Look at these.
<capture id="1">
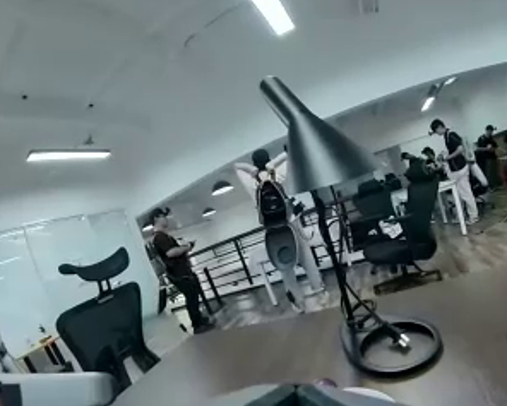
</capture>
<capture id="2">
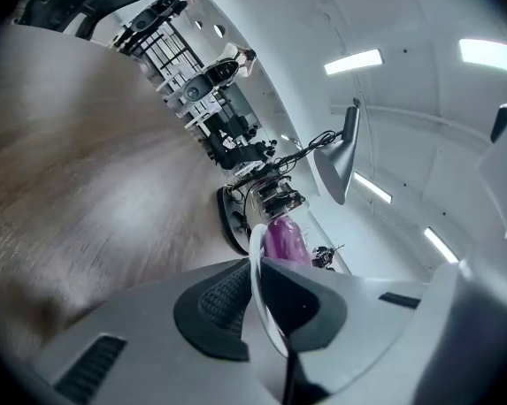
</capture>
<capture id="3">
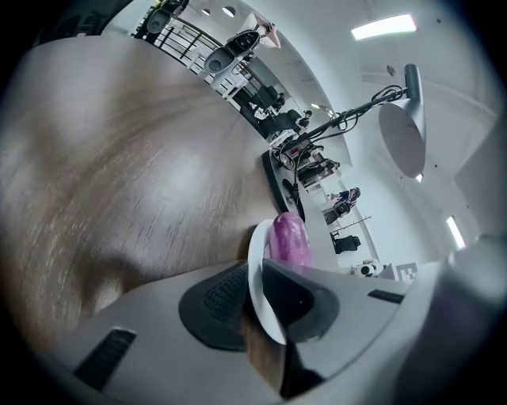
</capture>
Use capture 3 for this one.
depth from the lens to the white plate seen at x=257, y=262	0.11 metres.
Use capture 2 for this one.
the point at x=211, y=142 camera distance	1.84 metres.
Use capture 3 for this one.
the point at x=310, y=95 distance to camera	3.02 metres.
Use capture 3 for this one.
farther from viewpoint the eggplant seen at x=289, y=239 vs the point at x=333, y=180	The point at x=333, y=180.
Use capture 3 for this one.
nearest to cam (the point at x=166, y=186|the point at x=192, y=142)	The point at x=166, y=186.
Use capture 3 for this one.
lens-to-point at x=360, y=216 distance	3.03 metres.
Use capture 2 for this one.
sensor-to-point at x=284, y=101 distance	2.88 metres.
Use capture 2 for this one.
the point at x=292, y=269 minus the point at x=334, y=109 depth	-2.80 metres.
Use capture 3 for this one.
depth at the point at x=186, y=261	0.07 metres.
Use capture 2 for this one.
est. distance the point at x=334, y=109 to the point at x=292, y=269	4.45 metres.
